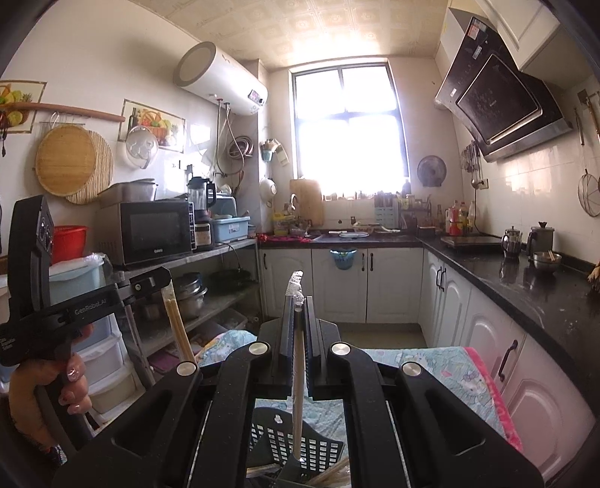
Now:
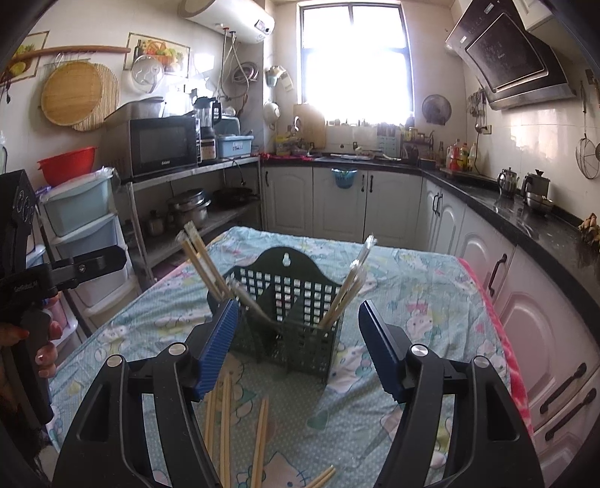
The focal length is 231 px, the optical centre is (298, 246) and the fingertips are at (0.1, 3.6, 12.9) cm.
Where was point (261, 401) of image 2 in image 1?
out of view
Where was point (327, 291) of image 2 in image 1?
[322, 445]
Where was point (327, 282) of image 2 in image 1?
[322, 439]
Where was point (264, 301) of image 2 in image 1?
[259, 451]
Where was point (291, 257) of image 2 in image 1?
[282, 417]
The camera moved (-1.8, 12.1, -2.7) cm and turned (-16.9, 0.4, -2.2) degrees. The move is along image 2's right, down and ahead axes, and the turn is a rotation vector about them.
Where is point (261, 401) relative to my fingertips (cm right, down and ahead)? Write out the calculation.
Match in image 1: out of view, so can't triangulate
Depth ≈ 24.8 cm
Right of the camera ≈ -4.8 cm
Down from the camera ≈ 20.1 cm
From the fingertips = (right, down, depth) − fingertips = (-4.8, 20.1, 24.8) − (0.1, 3.6, 12.9) = (-4.9, 16.5, 11.9) cm
Would the fingertips close on that exact spot? no
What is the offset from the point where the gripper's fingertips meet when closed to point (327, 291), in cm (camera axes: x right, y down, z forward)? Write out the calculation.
Match in image 1: (322, 445)
Lens distortion: too large to triangulate
Depth ≈ 30.4 cm
Right of the camera = (x − centre x) × depth ÷ focal length = (327 − 298) × 30.4 ÷ 231 = 3.8 cm
Down from the camera = (y − centre y) × depth ÷ focal length = (291 − 246) × 30.4 ÷ 231 = 5.9 cm
From the fingertips = (right, down, depth) − fingertips = (3.8, 5.9, 30.4) − (0.1, 3.6, 12.9) = (3.7, 2.3, 17.5) cm
Would the fingertips close on that exact spot? no
